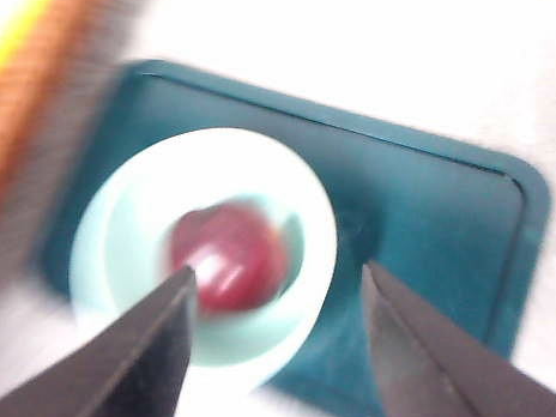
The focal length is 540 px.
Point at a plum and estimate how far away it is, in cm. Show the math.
Pixel: (234, 251)
Opposite edges: (214, 205), (242, 310)
Span in pixels = √((242 - 214)² + (310 - 205)²) = 109 px
True span ≈ 5.0 cm
Distance = focal length × true span / span in pixels = 540 × 5.0 / 109 = 24.8 cm
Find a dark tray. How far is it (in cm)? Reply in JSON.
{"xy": [447, 211], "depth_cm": 28.9}
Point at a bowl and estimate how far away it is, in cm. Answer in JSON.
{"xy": [199, 169], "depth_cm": 27.9}
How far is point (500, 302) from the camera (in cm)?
26.9
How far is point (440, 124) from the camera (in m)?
0.31
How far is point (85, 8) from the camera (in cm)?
35.5
